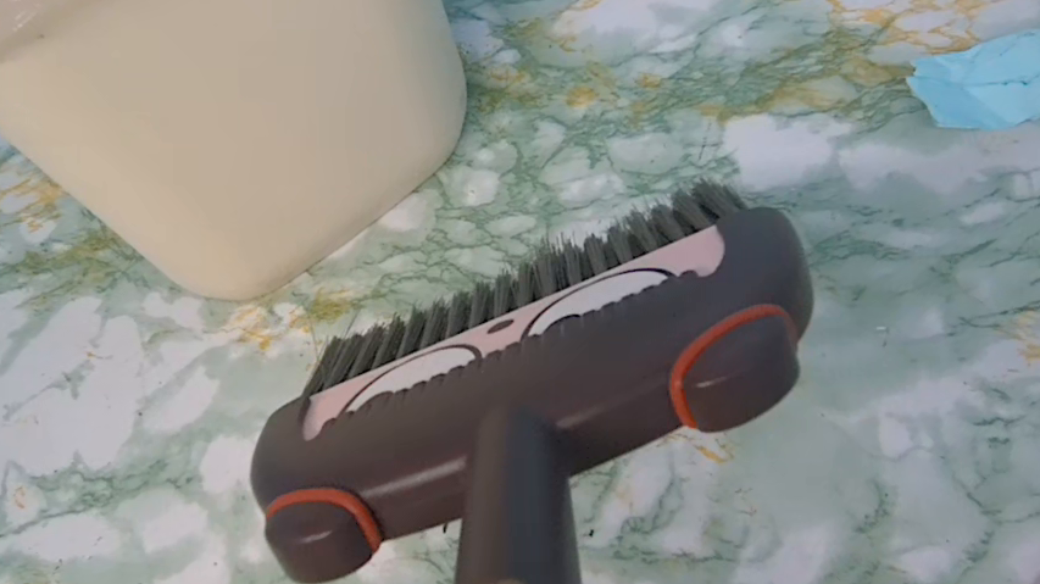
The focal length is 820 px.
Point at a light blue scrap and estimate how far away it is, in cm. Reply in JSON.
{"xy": [997, 84], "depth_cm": 33.8}
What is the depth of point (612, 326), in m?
0.156
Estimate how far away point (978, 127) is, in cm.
33.8
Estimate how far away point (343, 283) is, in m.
0.402
